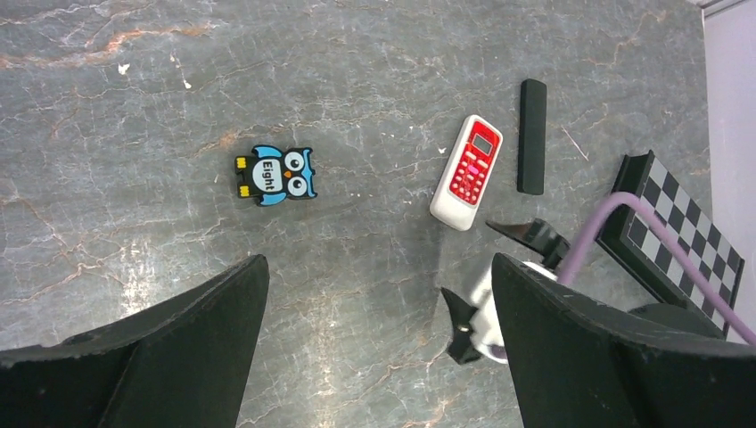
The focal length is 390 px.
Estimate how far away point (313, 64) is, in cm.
38.6
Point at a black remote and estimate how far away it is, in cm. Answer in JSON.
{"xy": [531, 153], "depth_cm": 49.6}
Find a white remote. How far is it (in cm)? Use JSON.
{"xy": [463, 183], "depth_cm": 43.6}
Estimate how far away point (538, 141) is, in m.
0.503
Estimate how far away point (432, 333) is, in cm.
42.9
